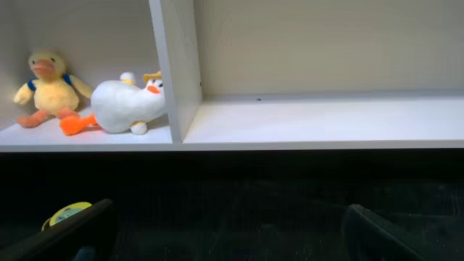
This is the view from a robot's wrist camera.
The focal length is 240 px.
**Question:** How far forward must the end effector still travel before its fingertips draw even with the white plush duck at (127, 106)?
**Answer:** approx. 223 millimetres

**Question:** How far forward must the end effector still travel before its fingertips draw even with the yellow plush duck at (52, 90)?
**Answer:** approx. 306 millimetres

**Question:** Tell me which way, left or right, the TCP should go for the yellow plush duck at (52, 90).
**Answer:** left

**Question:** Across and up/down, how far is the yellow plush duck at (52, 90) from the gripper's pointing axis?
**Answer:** left by 307 millimetres / down by 52 millimetres

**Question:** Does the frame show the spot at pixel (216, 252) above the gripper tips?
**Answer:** no

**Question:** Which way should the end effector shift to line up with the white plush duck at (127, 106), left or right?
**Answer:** left

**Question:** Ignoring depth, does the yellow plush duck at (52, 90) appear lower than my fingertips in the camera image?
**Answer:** no

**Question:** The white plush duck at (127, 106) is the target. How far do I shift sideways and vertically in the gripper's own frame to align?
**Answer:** left by 143 millimetres / down by 46 millimetres

